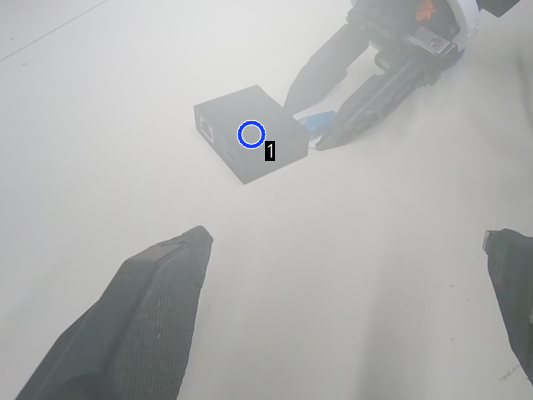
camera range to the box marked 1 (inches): 9.1
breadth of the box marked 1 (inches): 1.9
